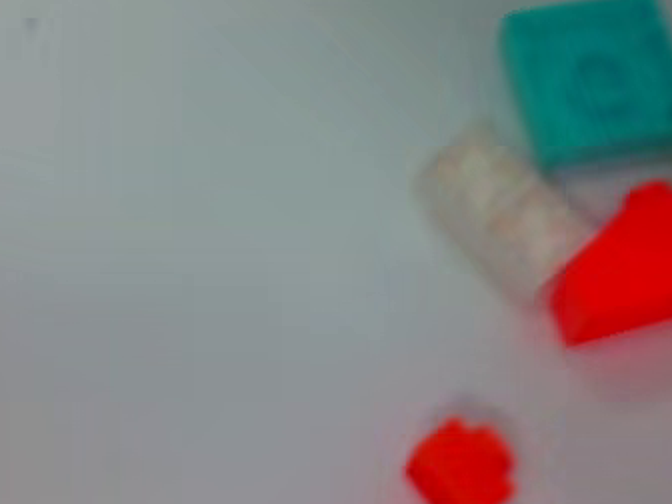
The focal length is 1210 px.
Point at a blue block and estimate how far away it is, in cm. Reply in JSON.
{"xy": [601, 85], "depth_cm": 23.7}
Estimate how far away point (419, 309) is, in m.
0.226
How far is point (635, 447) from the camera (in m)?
0.217
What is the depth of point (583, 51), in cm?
24.1
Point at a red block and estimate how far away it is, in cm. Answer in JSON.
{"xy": [667, 259], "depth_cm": 21.7}
